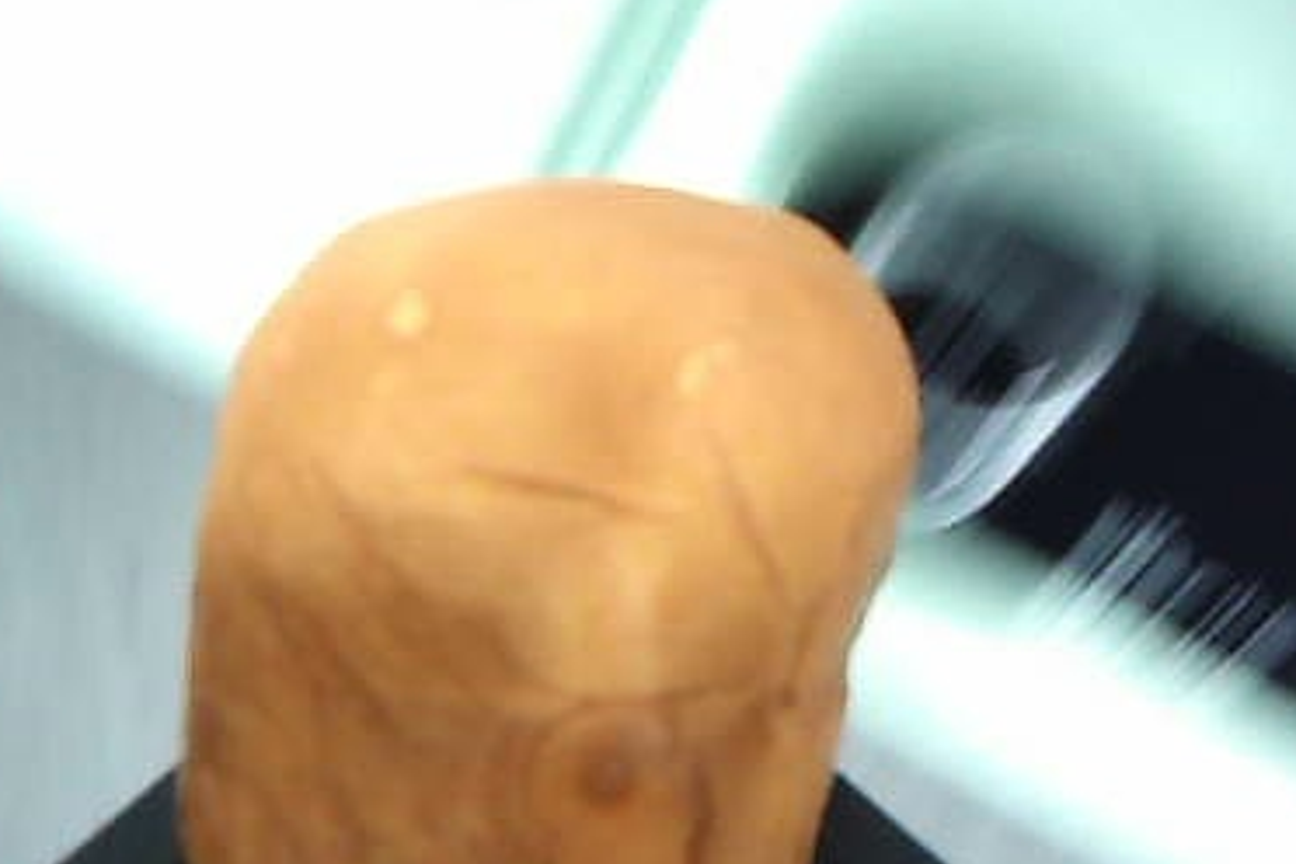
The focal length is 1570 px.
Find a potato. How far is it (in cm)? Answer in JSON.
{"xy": [541, 695], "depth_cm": 8.8}
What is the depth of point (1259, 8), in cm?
19.1
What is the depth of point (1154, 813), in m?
0.209
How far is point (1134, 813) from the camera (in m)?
0.210
